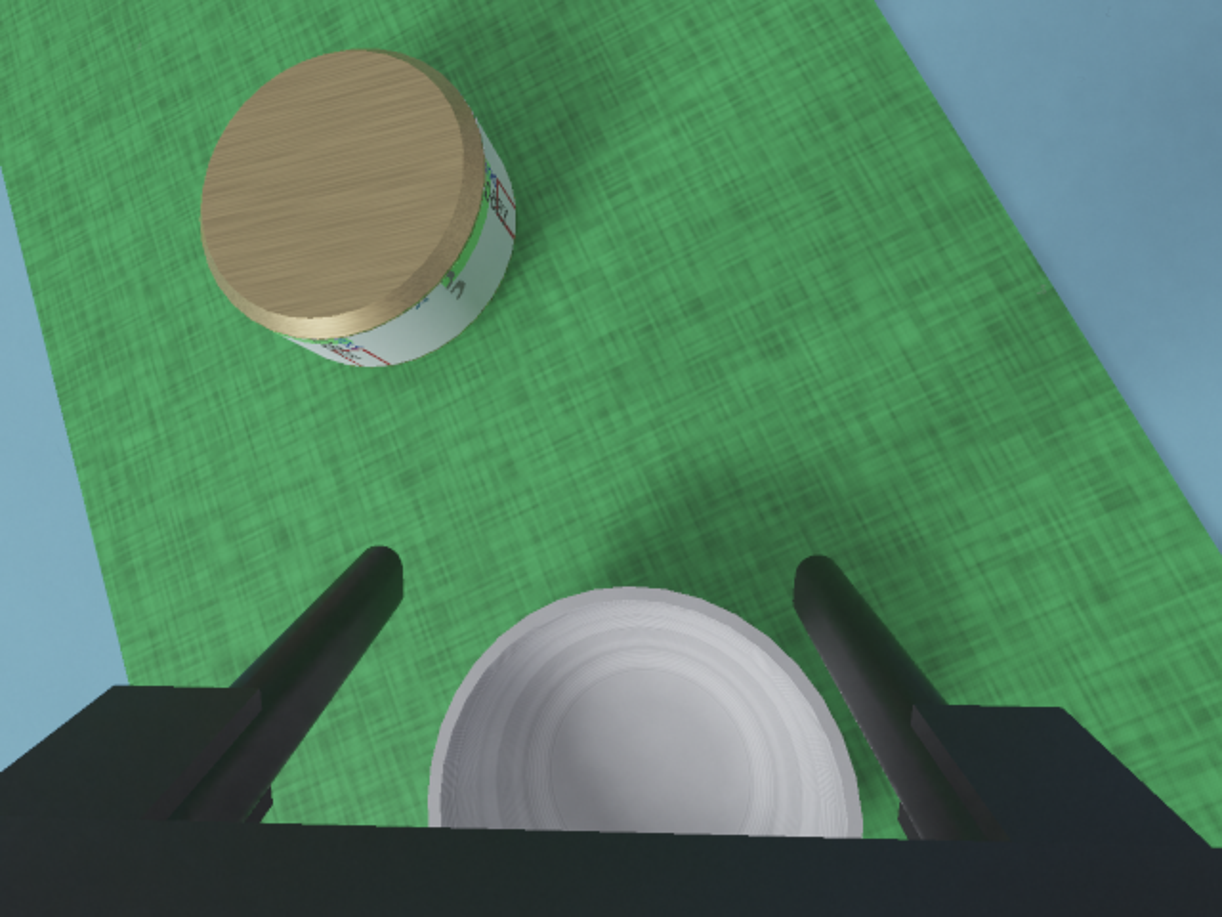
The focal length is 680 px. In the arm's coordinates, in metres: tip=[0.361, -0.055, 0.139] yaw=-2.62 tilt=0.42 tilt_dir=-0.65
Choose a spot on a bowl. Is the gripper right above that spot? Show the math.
Bowl: pixel (642, 728)
Going straight down, the gripper lands at: (627, 576)
Error right in the image ~ 0.004 m
Error up in the image ~ -0.038 m
Image right, in the arm's axes = (cos(yaw), sin(yaw)) = (cos(-2.62), sin(-2.62)) = (-0.867, -0.498)
Image up, in the arm's axes = (-sin(yaw), cos(yaw)) = (0.498, -0.867)
Move = error right * image right + error up * image up = 0.004 * (-0.867, -0.498) + (-0.038) * (0.498, -0.867) = (-0.022, 0.031) m
Target = tip + move = (0.361, -0.055) + (-0.022, 0.031) = (0.339, -0.024) m
Distance to move = sqrt((-0.022)**2 + 0.031**2) = 0.038 m
Lined up (within 0.02 m)? 0.038 >= 0.02, so no
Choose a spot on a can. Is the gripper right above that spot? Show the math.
Can: pixel (358, 209)
Going straight down, the gripper lands at: (627, 576)
Error right in the image ~ -0.068 m
Error up in the image ~ 0.094 m
Image right, in the arm's axes = (cos(yaw), sin(yaw)) = (cos(-2.62), sin(-2.62)) = (-0.867, -0.498)
Image up, in the arm's axes = (-sin(yaw), cos(yaw)) = (0.498, -0.867)
Move = error right * image right + error up * image up = -0.068 * (-0.867, -0.498) + 0.094 * (0.498, -0.867) = (0.106, -0.048) m
Target = tip + move = (0.361, -0.055) + (0.106, -0.048) = (0.467, -0.103) m
Distance to move = sqrt(0.106**2 + (-0.048)**2) = 0.116 m
Lined up (within 0.02 m)? 0.116 >= 0.02, so no
